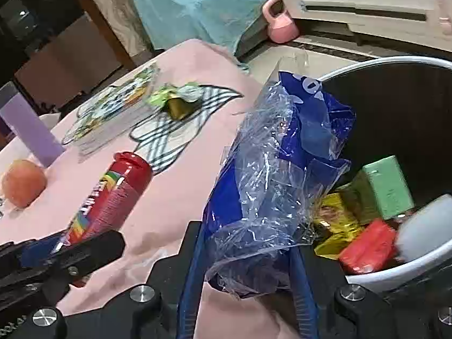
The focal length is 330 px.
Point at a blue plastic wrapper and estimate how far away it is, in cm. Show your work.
Position in the image: (282, 163)
Edges: (224, 163), (313, 207)
Size in the image = √((313 - 224)² + (207 - 163)²) = 99 px
Actual size ≈ 3.8 cm
Distance = focal length · actual size / size in the image = 330 · 3.8 / 99 = 12.7 cm
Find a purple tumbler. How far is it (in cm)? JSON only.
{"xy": [8, 103], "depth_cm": 53.4}
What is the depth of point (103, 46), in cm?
351.8
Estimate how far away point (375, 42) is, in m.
1.273
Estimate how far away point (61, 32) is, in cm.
323.7
